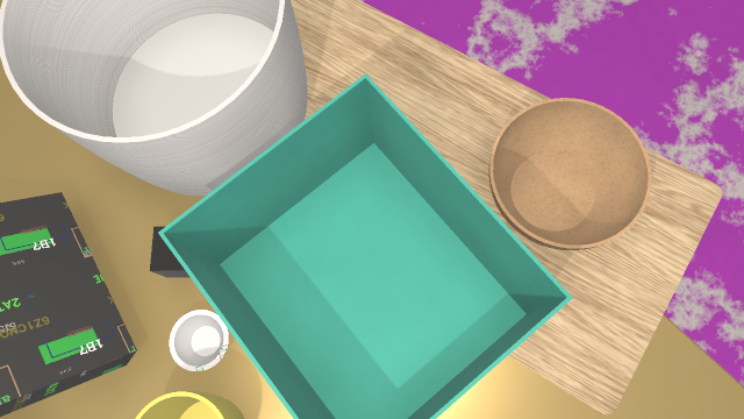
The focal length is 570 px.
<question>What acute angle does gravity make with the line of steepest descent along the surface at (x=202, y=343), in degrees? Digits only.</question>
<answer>90</answer>
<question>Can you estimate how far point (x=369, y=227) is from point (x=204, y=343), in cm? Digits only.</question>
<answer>18.0</answer>
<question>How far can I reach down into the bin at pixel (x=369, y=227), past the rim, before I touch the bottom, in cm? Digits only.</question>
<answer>12.9</answer>
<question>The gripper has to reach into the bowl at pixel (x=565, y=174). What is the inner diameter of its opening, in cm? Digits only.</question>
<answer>12.5</answer>
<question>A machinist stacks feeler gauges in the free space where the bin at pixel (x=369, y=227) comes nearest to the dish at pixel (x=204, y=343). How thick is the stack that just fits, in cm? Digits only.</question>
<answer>2.1</answer>
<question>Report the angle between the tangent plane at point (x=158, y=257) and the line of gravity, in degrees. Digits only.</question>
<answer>90</answer>
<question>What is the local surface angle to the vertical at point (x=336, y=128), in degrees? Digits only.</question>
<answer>0</answer>
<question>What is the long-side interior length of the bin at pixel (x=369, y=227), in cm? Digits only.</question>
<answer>21.1</answer>
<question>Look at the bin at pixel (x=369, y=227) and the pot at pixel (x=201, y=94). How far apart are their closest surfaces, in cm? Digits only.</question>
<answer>3.3</answer>
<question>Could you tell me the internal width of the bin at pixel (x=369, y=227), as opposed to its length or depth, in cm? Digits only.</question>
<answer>18.4</answer>
